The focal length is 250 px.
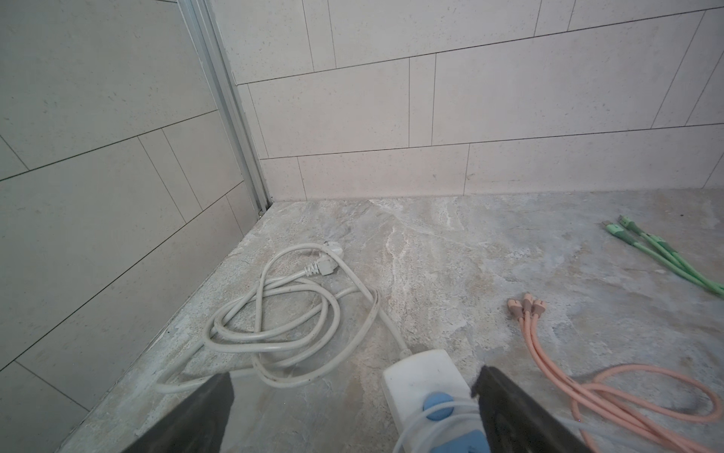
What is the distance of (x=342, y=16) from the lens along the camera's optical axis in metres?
0.365

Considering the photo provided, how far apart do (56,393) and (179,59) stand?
1.363ft

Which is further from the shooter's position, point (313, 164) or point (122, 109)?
point (313, 164)

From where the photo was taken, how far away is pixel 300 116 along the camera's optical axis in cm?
45.4

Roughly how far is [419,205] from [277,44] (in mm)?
331

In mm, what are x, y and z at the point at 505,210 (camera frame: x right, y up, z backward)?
(233, 42, -376)

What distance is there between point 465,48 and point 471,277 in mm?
303

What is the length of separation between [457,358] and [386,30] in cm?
40.7

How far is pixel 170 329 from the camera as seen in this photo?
28.2cm

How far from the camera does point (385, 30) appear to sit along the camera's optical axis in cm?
36.5

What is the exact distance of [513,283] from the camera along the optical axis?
0.267m

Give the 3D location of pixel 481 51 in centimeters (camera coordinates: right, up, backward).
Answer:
(18.5, 24.8, -35.4)

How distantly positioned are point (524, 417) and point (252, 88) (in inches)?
20.73

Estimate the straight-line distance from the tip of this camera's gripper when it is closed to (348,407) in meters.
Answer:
0.120

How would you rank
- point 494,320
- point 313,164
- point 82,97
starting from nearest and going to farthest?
1. point 494,320
2. point 82,97
3. point 313,164

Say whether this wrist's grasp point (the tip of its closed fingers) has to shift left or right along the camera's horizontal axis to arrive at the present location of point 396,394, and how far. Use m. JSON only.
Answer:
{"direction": "right", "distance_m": 0.031}

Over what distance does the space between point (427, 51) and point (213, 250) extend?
450 millimetres

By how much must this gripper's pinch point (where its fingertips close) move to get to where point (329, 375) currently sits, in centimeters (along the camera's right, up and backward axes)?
(-1.6, -5.6, -12.1)

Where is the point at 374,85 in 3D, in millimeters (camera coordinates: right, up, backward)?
(40, 232, -404)

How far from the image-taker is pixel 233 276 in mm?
340

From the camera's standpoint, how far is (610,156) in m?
0.388

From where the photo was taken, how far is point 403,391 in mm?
165

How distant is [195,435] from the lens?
0.229 feet

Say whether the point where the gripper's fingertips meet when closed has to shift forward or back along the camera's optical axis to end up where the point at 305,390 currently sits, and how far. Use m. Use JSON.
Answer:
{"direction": "forward", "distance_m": 0.113}

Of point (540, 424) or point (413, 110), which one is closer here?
point (540, 424)

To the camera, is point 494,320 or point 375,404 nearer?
point 375,404

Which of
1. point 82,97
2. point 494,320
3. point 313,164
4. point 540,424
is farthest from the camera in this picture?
point 313,164
